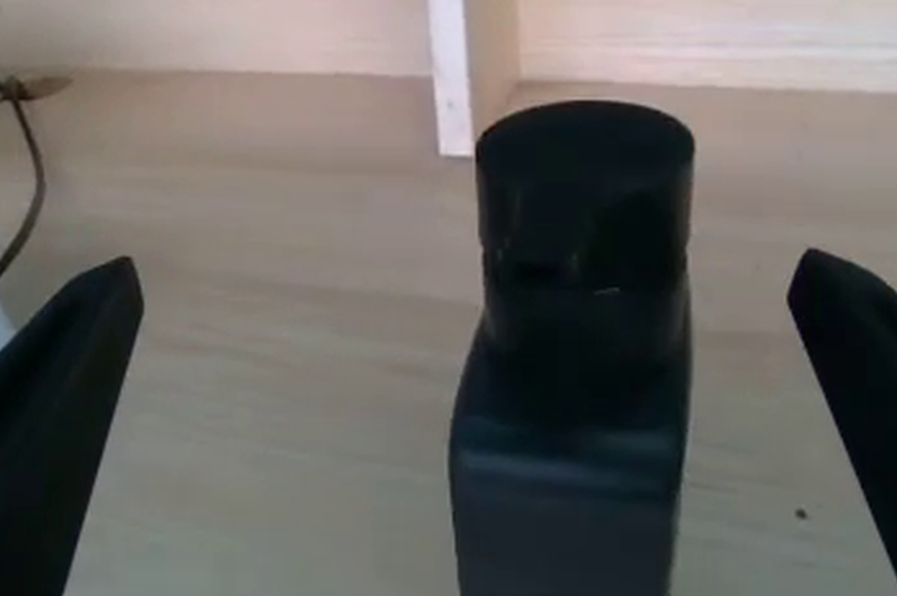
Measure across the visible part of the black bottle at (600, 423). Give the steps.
Real span ≈ 3.5 cm
Endpoints: (455, 412), (686, 430)
Apparent span = sqrt((686 - 455)^2 + (430 - 412)^2) = 232 px
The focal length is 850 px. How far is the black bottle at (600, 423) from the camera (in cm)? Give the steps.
Depth = focal length * real span / apparent span = 850 * 3.5 / 232 = 12.8 cm
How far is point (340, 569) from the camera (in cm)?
23.8
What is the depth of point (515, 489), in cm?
12.8
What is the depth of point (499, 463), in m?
0.13
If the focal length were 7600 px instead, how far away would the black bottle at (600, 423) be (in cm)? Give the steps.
Depth = focal length * real span / apparent span = 7600 * 3.5 / 232 = 114.7 cm
